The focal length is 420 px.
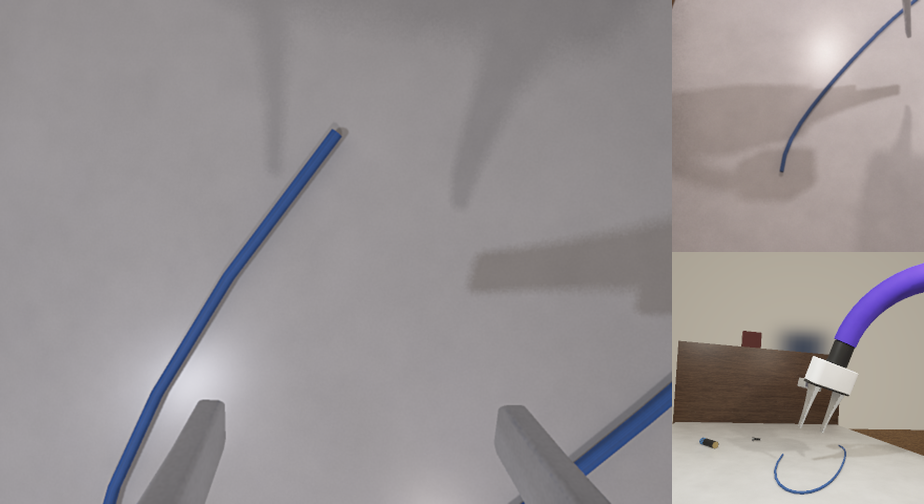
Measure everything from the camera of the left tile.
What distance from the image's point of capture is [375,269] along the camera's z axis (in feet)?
0.60

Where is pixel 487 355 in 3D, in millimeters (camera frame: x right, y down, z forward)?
(62, 42, 172)

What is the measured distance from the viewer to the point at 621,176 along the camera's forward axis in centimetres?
16.6

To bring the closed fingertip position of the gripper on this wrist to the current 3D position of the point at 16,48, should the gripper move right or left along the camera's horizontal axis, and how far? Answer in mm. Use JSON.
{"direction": "left", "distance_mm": 173}

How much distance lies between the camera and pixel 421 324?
0.18m

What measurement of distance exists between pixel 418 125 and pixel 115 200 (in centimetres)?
14.8

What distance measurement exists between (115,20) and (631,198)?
0.816 feet

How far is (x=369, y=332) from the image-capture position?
182 millimetres

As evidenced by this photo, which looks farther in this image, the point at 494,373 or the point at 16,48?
the point at 16,48

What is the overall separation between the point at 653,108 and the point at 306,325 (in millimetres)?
164

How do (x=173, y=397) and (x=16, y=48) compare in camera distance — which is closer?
(x=173, y=397)

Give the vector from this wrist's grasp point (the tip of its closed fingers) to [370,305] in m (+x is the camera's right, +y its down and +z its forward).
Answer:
(0.009, -0.016, 0.085)

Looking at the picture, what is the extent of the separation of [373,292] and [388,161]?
2.25 inches

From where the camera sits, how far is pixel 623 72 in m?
0.17

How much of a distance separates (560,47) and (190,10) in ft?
0.55

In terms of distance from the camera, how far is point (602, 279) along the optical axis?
0.17 metres

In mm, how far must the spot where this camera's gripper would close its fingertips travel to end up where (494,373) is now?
95

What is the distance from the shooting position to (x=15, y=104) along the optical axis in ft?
0.72

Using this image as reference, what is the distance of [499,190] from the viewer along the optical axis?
0.17 meters

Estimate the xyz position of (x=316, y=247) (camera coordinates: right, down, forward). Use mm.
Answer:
(-8, -2, 188)

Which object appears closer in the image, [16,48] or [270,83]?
[270,83]

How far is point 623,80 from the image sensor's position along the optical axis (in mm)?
168

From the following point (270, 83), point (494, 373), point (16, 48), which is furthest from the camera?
point (16, 48)

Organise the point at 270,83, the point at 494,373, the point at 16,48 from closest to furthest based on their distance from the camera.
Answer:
the point at 494,373
the point at 270,83
the point at 16,48

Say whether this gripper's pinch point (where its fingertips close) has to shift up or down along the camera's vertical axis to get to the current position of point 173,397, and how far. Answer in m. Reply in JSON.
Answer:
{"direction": "down", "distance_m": 0.028}

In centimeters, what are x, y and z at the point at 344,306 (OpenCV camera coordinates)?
(0.3, 2.4, 18.4)

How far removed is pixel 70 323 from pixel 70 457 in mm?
64
